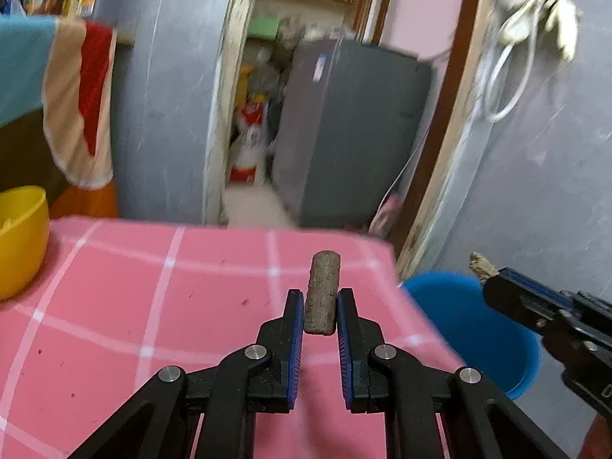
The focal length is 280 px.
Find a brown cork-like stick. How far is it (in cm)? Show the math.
Pixel: (322, 295)
Opposite edges: (306, 291), (337, 294)
Size in pixels = sqrt((337 - 306)^2 + (294 - 291)^2) = 31 px
True size: about 1.3 cm
Distance from the camera = focal length * true size / size in pixels = 280 * 1.3 / 31 = 11.7 cm
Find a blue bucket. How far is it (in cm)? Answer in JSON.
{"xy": [475, 329], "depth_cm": 45.0}
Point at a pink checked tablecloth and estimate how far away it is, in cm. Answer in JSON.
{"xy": [133, 307], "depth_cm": 18.7}
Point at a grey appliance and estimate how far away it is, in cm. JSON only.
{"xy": [352, 133], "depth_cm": 107.9}
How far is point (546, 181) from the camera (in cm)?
59.1
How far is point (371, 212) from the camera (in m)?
1.338
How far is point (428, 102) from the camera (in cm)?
109.8
